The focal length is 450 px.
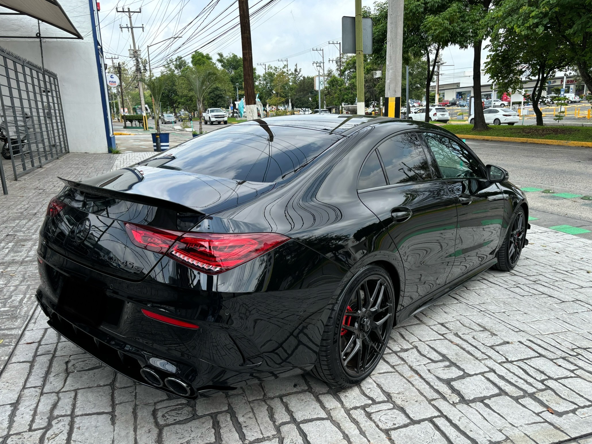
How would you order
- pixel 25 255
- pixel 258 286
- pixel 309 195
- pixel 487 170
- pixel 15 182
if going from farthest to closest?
1. pixel 15 182
2. pixel 25 255
3. pixel 487 170
4. pixel 309 195
5. pixel 258 286

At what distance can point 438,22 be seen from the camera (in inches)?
807

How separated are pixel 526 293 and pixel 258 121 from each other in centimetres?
284

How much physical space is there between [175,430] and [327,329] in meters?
0.92

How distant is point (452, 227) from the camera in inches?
132

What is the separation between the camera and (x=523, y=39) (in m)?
18.5

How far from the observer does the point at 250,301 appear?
2039 millimetres

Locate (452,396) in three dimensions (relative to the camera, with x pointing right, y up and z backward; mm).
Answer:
(907, -1015, -2616)

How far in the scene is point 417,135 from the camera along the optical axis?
3.37m

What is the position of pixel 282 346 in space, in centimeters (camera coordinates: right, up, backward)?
(-6, -61, -220)

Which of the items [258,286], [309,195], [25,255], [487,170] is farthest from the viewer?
[25,255]

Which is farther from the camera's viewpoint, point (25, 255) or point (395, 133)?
point (25, 255)

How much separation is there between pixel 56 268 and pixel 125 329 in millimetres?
591

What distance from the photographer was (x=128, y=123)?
6291 centimetres

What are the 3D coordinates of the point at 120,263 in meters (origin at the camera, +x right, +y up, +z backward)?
(-0.81, -0.19, -2.08)

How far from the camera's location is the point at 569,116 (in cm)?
4372

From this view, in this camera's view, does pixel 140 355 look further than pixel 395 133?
No

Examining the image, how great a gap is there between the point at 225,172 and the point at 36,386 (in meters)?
1.67

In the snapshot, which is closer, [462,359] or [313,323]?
[313,323]

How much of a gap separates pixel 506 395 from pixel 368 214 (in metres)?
1.34

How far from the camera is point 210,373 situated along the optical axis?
2058 mm

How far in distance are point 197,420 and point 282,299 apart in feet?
2.78

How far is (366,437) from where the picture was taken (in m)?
2.27
